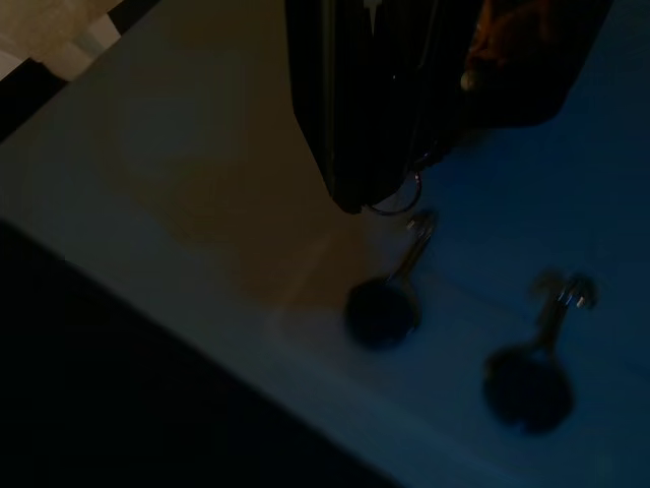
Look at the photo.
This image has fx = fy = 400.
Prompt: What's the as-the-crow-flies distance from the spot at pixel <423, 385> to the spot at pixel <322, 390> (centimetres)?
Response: 2.7 cm

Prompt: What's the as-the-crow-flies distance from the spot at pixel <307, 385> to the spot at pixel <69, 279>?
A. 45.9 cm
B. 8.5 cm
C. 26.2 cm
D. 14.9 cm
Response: B. 8.5 cm

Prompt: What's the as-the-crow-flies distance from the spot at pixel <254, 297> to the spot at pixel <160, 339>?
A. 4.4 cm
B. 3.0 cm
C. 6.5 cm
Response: B. 3.0 cm

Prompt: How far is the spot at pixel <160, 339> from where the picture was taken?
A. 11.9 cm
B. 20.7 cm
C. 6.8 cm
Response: A. 11.9 cm

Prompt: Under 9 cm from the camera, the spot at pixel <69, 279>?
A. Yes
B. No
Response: B. No

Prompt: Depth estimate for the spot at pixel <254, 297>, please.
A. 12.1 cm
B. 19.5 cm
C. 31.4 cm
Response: A. 12.1 cm

